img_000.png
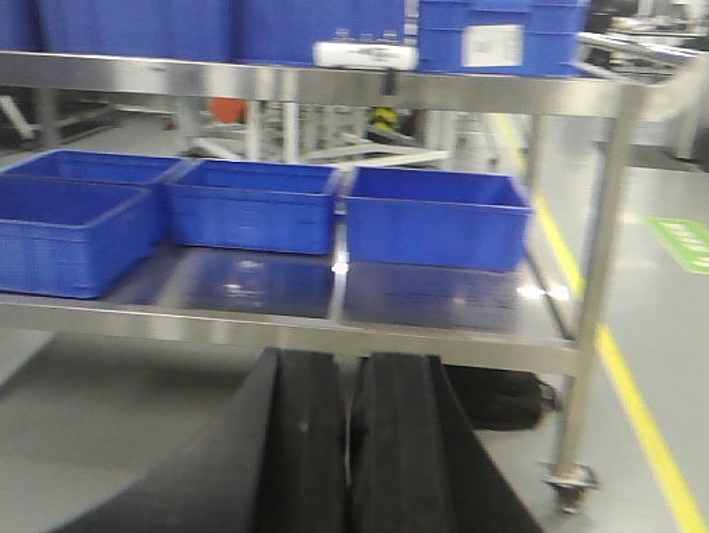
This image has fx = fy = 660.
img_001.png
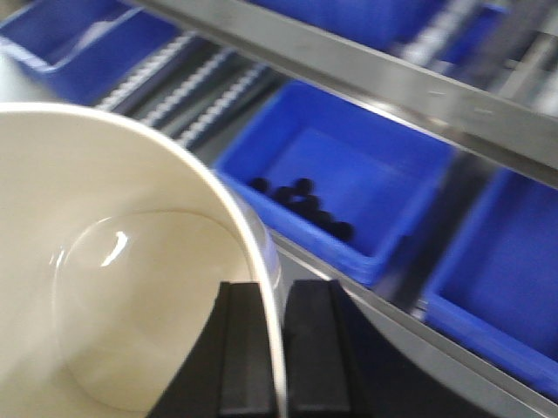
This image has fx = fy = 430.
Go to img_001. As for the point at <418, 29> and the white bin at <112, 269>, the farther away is the point at <418, 29>.
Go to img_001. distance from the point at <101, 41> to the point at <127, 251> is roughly 1.37 m
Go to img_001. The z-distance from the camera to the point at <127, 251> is 0.21 m.
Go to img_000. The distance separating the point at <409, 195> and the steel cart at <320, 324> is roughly 0.68 m.
